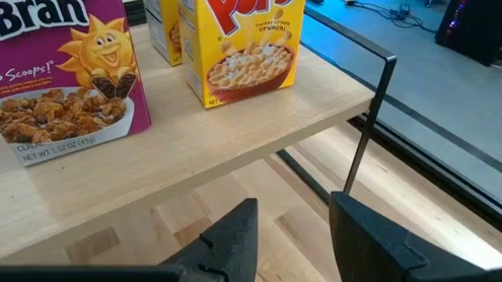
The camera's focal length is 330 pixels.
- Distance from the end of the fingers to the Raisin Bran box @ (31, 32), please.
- Estimated at 138 millimeters.
